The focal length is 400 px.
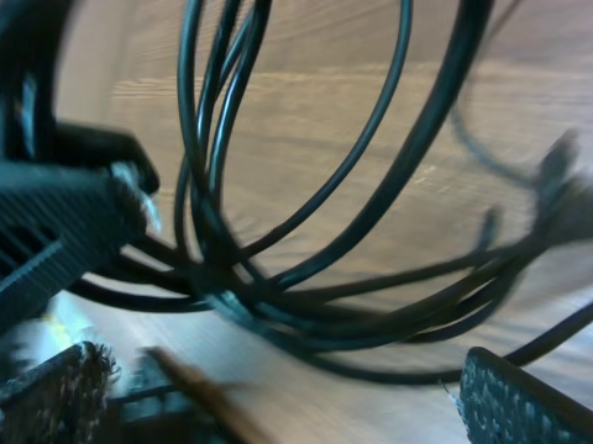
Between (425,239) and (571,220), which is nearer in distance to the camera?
(571,220)

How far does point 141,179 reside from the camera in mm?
78

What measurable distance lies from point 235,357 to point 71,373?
0.351m

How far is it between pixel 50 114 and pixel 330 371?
305 mm

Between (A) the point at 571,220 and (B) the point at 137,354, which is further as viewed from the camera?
(B) the point at 137,354

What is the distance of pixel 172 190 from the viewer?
56.0cm

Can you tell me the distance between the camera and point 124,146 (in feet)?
0.253

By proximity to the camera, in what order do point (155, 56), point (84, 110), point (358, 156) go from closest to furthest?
point (358, 156) < point (155, 56) < point (84, 110)

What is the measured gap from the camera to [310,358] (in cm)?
34.7

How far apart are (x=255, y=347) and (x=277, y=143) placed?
21.0 centimetres

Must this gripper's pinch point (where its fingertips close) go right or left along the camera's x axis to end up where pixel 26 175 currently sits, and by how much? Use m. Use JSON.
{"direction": "left", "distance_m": 0.044}

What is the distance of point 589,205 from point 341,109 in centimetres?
21.2

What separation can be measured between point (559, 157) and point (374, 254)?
0.461 ft

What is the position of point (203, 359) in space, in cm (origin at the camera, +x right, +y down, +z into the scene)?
(-10.4, 15.4, 44.7)

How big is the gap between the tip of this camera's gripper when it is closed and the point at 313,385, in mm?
267

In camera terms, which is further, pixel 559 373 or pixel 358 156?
pixel 358 156

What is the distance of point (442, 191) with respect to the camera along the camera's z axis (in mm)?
293

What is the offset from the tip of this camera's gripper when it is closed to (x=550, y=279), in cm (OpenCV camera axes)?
(15.2, 0.0, 14.4)

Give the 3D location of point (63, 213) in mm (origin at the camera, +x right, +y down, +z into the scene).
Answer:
(-41, -1, 70)

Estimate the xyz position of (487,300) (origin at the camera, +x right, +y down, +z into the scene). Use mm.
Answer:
(123, 51, 260)

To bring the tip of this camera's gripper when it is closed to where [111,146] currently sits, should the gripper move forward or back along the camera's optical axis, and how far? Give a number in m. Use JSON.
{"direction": "back", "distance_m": 0.019}

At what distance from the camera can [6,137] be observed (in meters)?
0.071

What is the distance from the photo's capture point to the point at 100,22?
76.3cm

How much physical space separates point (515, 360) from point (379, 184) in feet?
0.517

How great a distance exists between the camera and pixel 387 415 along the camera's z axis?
292 millimetres

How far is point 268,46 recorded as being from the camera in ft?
1.523

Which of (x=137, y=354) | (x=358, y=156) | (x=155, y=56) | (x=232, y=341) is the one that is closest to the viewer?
(x=358, y=156)
